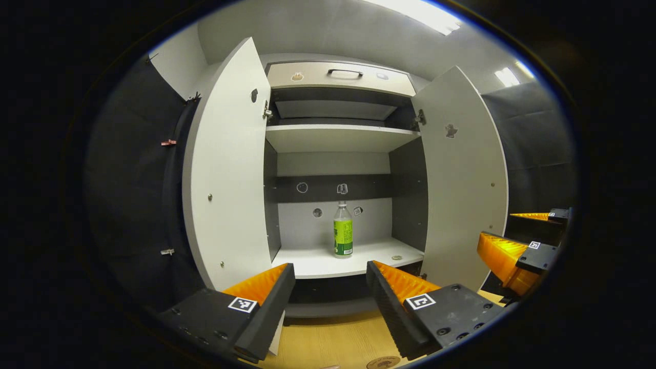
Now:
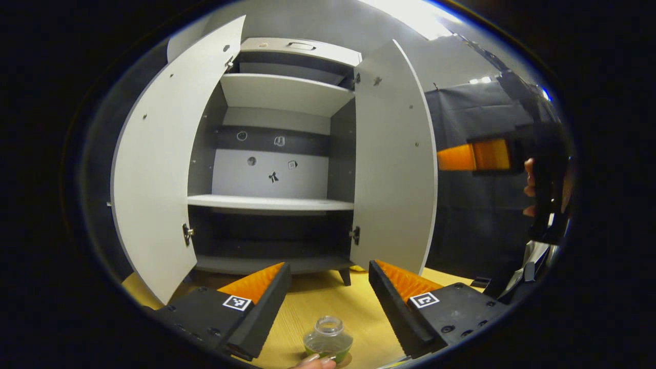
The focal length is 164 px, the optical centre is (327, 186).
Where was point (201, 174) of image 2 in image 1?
[271, 239]
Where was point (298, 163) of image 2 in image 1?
[363, 209]
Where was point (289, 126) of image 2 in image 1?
[348, 170]
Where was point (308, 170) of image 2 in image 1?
[374, 214]
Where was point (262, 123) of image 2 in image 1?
[319, 171]
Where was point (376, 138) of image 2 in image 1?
[451, 204]
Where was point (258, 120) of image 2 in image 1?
[314, 167]
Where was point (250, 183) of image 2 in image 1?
[319, 235]
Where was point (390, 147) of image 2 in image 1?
[464, 219]
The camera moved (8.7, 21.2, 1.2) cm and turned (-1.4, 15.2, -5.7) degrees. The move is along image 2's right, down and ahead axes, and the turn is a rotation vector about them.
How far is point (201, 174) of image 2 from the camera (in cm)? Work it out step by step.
In image 1: (271, 239)
Lens distortion: too large to triangulate
Estimated depth ≈ 42.8 cm
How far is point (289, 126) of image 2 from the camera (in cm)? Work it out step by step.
In image 1: (348, 170)
Lens distortion: too large to triangulate
Estimated depth ≈ 67.7 cm
